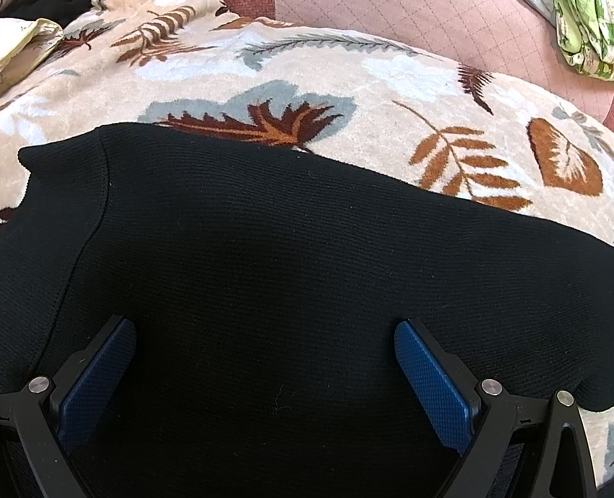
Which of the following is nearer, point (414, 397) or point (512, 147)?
point (414, 397)

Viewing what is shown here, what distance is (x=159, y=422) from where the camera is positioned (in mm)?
84

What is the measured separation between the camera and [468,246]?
0.437 feet

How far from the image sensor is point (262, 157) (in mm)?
128

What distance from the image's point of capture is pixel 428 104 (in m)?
0.222

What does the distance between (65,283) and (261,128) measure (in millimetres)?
137

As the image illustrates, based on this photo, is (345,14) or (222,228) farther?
(345,14)

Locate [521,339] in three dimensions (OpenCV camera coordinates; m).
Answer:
(0.099, 0.041, 0.112)

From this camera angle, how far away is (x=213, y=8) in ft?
1.081

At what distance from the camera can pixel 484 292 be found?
0.123 m

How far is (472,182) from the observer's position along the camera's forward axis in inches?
6.98

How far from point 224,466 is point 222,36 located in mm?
368

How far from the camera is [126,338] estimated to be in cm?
8.9

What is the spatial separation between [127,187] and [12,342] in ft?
0.288

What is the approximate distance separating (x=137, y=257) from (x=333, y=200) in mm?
82

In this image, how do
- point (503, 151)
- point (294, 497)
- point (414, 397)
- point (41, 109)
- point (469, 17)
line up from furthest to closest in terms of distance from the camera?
point (469, 17), point (503, 151), point (41, 109), point (414, 397), point (294, 497)

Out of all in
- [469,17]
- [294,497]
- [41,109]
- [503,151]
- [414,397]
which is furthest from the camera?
[469,17]

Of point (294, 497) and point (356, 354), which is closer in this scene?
point (294, 497)

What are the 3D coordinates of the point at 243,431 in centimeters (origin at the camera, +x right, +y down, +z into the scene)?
(-1.9, 6.0, 8.7)

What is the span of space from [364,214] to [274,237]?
1.54 inches

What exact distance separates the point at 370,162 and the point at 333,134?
0.098 ft

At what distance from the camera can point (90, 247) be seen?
107 millimetres

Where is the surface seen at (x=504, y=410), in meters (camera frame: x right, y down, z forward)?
(0.051, 0.041, 0.059)
